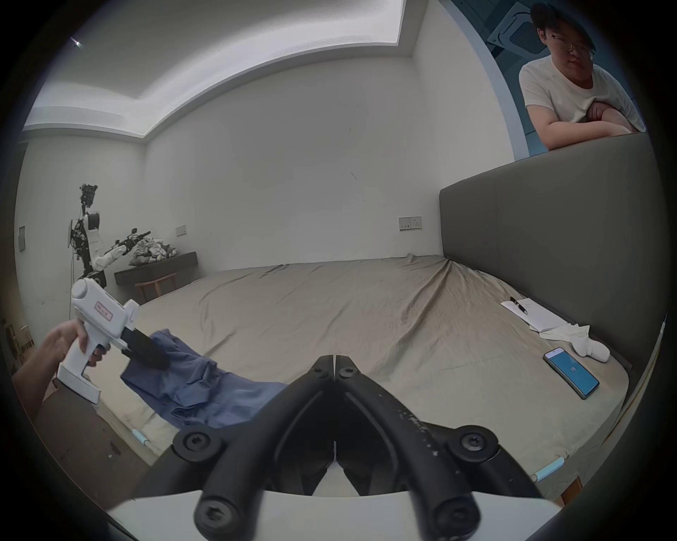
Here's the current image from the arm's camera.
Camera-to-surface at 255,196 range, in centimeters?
149.4
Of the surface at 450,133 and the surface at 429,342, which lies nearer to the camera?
surface at 429,342
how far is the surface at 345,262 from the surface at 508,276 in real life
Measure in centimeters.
107.9
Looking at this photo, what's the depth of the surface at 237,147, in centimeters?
139.7
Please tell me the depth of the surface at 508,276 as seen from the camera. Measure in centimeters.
62.3
